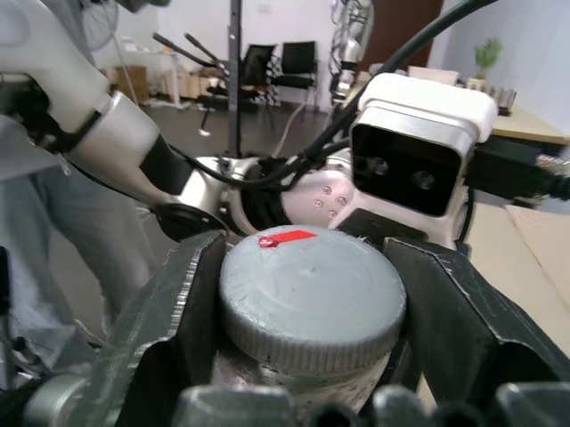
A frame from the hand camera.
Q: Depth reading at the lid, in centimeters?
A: It's about 7.7 centimeters away.
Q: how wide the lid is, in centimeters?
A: Around 4.1 centimeters, I'd say.
